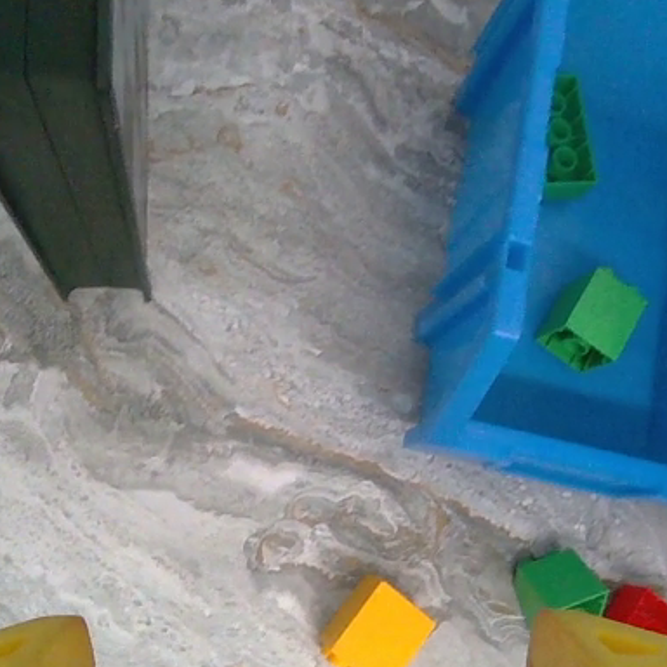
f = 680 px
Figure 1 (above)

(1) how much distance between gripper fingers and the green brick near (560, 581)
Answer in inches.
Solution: The green brick near (560, 581) is 10.6 inches away.
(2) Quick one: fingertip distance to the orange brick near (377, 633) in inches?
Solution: 8.7 inches away.
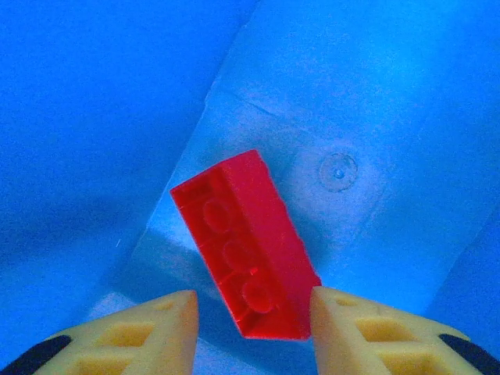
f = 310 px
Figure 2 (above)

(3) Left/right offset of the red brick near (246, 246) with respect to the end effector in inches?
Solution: About 0.1 inches left, I think.
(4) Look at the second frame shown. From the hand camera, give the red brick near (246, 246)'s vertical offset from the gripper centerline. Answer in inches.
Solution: Offset is 0.4 inches up.
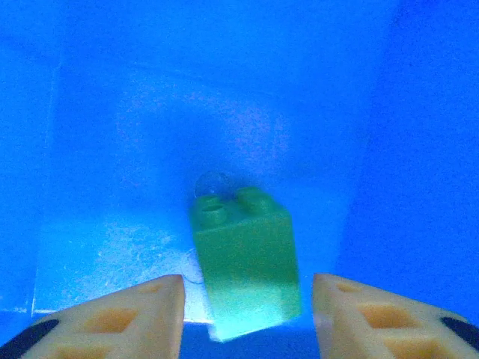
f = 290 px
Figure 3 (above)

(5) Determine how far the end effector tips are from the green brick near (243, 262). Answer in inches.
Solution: 0.4 inches from the fingertips.
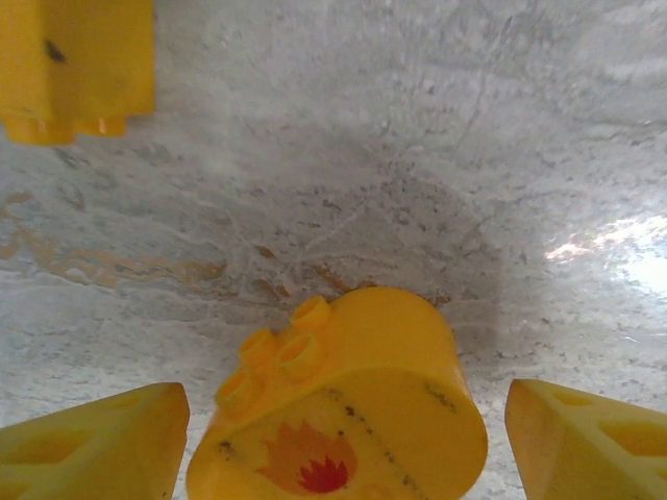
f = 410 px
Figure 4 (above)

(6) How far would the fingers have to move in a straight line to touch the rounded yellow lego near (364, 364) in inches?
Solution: I estimate 1.0 inches.
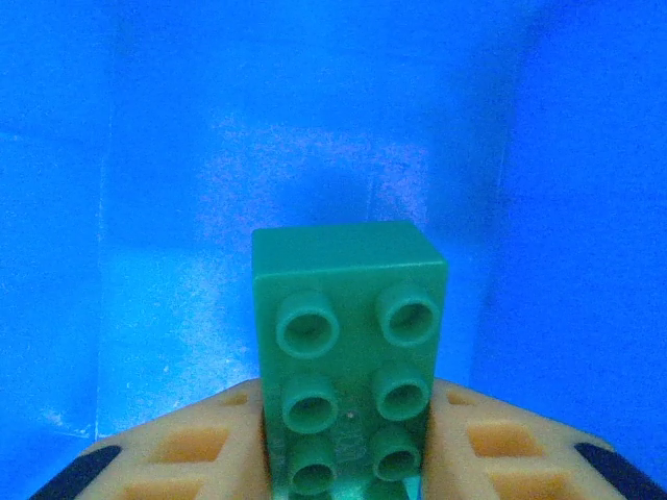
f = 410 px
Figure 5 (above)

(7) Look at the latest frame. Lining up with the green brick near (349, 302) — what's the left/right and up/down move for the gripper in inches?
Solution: Roughly 0.0 inches right and 1.4 inches up.
